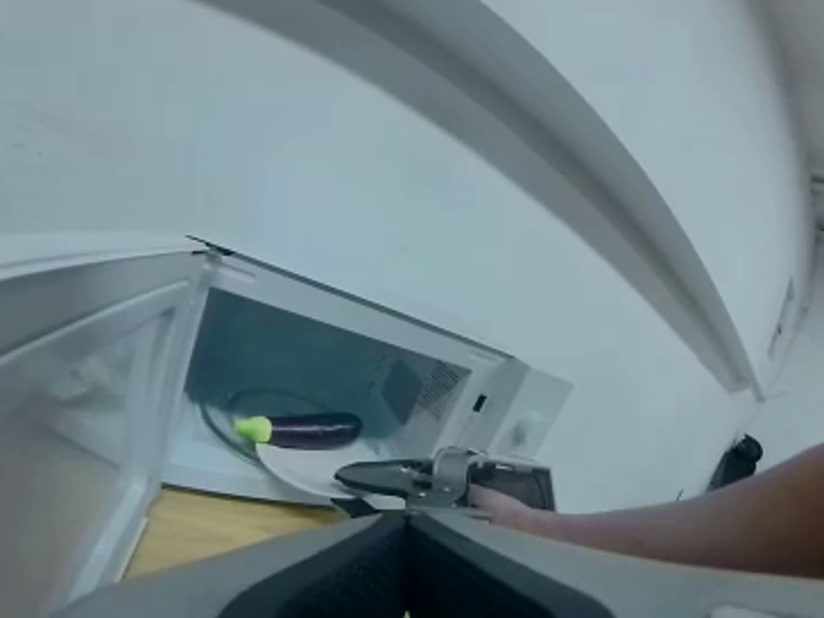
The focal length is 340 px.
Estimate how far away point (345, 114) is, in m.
0.508
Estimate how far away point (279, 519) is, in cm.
34.5
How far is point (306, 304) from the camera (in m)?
0.285
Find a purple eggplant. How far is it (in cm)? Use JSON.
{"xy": [299, 431], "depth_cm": 39.1}
